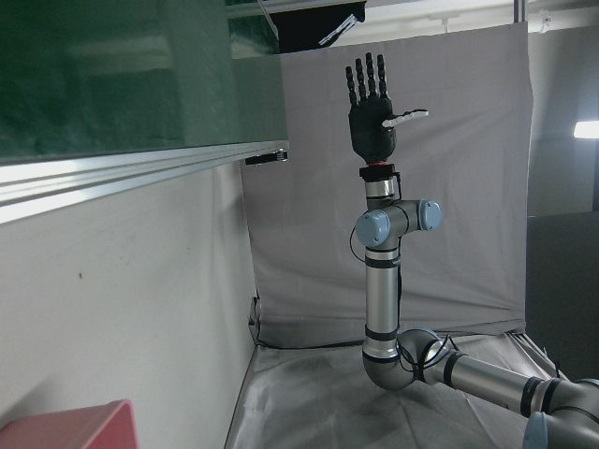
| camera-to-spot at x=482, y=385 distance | 993 mm |
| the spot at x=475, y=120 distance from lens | 1361 mm |
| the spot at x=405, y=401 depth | 1165 mm |
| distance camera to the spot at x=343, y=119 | 1389 mm |
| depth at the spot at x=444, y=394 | 1175 mm |
